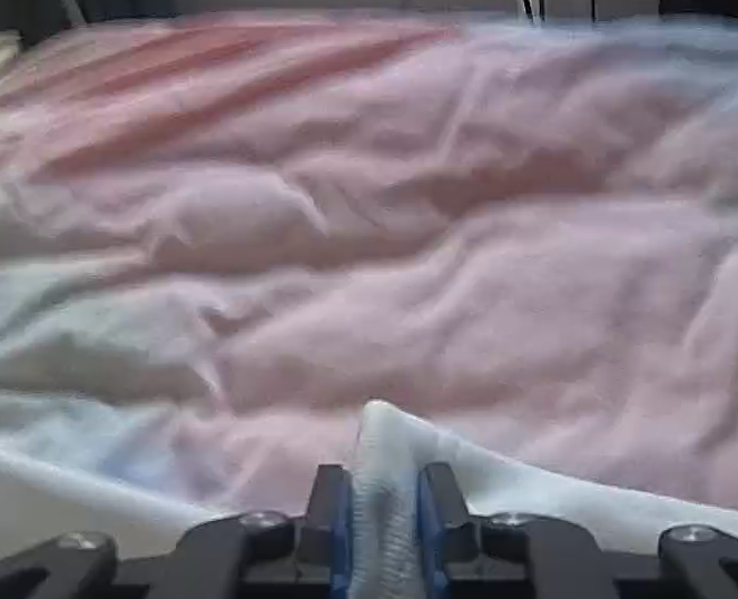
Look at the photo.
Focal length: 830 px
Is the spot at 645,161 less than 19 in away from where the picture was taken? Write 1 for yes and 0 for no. 1
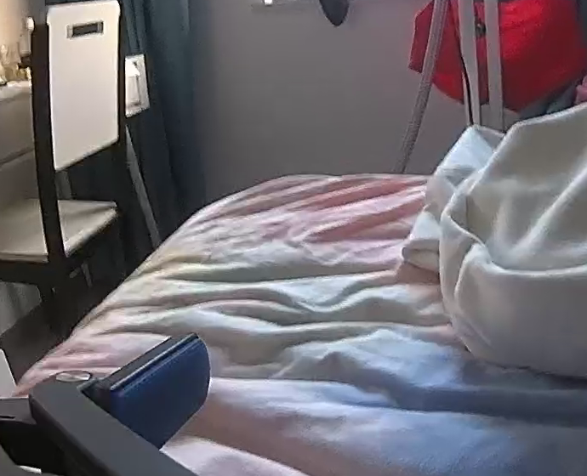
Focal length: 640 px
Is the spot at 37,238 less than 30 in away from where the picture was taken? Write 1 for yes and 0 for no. 0
